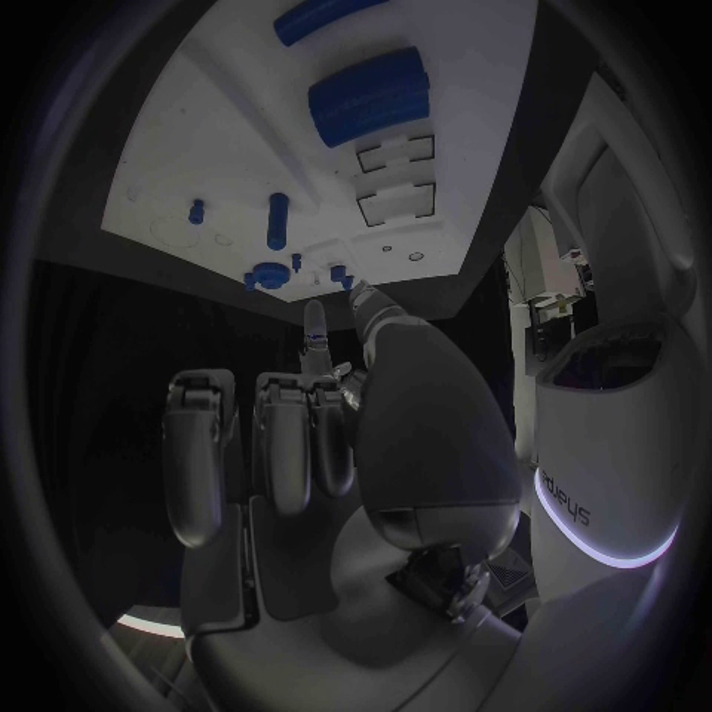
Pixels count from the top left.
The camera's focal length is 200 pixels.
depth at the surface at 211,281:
30.7 cm
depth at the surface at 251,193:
13.6 cm
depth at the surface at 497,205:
16.3 cm
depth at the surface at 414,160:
11.8 cm
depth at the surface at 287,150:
11.5 cm
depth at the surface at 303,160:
12.8 cm
